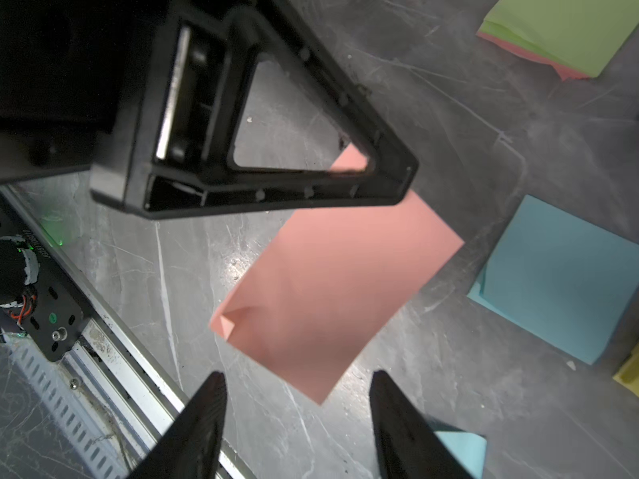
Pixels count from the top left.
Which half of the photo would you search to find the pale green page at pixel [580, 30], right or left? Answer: Right
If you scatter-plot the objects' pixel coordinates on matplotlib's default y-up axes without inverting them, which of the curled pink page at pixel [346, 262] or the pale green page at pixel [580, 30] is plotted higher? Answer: The curled pink page
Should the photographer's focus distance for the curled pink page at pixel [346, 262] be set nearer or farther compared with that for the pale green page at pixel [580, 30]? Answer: Nearer
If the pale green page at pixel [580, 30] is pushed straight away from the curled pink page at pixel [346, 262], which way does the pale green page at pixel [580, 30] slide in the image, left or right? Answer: Right
